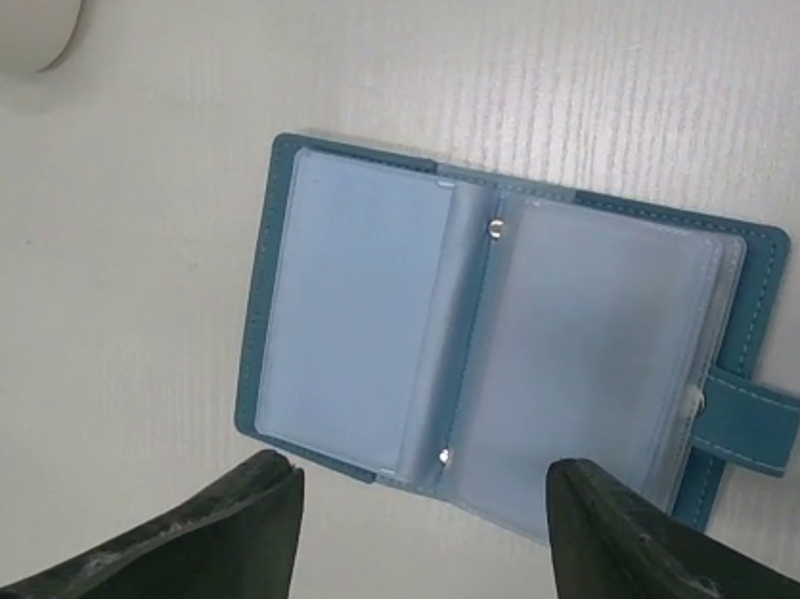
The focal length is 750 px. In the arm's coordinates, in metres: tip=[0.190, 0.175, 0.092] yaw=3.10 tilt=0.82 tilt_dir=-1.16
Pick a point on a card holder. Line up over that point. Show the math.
Card holder: pixel (462, 330)
Spot straight below the gripper: (531, 403)
Offset right in the image ≈ -0.022 m
Offset up in the image ≈ 0.020 m
Image right, in the arm's axes = (cos(yaw), sin(yaw)) = (cos(3.10), sin(3.10)) = (-0.999, 0.042)
Image up, in the arm's axes = (-sin(yaw), cos(yaw)) = (-0.042, -0.999)
Move = offset right × image right + offset up × image up = -0.022 × (-0.999, 0.042) + 0.020 × (-0.042, -0.999) = (0.021, -0.021) m
New position = tip + move = (0.190, 0.175) + (0.021, -0.021) = (0.211, 0.154) m
Distance to move = √(0.021² + (-0.021)²) = 0.030 m
Lined up before the move (within 0.02 m)? 0.030 ≥ 0.02, so no
